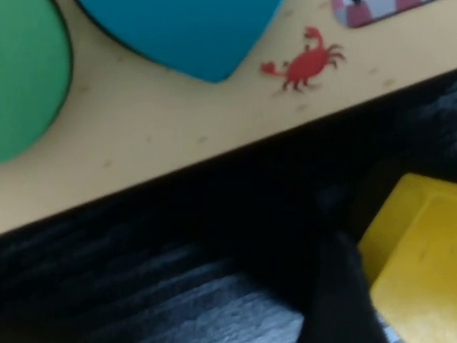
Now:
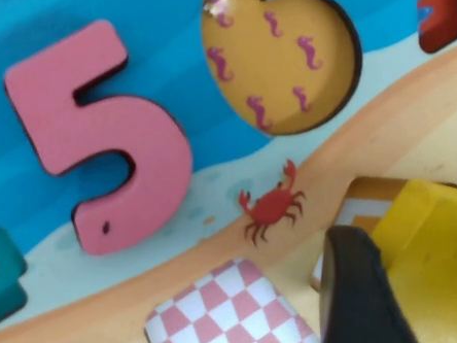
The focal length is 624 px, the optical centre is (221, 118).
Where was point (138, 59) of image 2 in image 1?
out of view
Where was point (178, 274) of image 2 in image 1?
out of view
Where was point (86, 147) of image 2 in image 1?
out of view
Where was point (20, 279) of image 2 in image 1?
out of view
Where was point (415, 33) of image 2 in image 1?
out of view
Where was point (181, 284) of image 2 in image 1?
out of view
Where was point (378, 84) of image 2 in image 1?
out of view
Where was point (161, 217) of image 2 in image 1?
out of view
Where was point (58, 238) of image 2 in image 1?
out of view
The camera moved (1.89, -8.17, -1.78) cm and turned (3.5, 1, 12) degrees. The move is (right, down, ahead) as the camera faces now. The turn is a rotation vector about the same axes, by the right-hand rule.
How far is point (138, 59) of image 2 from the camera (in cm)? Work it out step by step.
In image 1: out of view, so can't triangulate
Depth by eye ≈ 11.5 cm
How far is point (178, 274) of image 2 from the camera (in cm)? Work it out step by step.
In image 1: out of view, so can't triangulate
Depth by eye ≈ 12.2 cm
